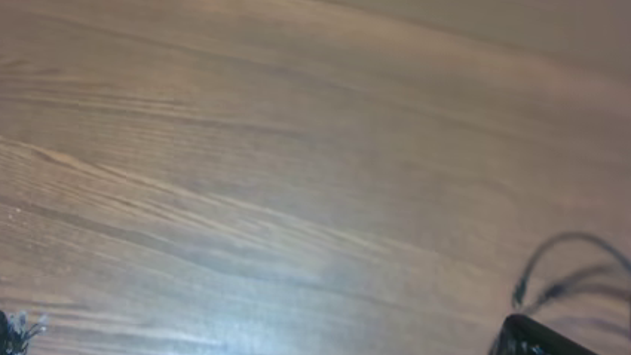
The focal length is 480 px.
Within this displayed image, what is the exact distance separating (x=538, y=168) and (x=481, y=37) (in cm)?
23.4

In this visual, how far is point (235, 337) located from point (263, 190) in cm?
17.7

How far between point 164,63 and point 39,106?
6.92 inches

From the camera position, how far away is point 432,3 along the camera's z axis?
2.440 ft

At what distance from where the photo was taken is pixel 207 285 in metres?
0.53

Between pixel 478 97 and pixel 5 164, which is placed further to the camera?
pixel 478 97

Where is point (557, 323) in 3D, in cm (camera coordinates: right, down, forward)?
(27.4, 16.5, 58.4)

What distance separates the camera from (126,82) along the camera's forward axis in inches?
24.98

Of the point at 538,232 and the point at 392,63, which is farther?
the point at 392,63

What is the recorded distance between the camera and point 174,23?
2.288ft

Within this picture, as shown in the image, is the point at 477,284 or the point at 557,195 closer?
the point at 477,284

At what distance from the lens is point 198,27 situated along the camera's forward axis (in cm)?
70.0

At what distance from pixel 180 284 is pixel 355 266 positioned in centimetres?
20.1

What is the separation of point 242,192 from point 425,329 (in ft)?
0.85

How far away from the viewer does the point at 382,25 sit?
2.494 feet

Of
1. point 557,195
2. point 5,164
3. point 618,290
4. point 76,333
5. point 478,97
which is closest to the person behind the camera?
point 76,333

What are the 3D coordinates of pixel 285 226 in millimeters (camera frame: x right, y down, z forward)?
(-37, 58, 580)

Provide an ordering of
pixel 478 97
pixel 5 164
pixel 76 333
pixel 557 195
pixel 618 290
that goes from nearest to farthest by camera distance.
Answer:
pixel 76 333 → pixel 5 164 → pixel 618 290 → pixel 557 195 → pixel 478 97

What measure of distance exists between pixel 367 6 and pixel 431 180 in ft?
1.01

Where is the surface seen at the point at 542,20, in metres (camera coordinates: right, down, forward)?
(0.333, -0.233, 0.737)

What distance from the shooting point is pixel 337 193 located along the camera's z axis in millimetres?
611

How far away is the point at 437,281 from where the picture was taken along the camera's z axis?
58.1cm

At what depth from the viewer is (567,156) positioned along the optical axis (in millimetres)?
699
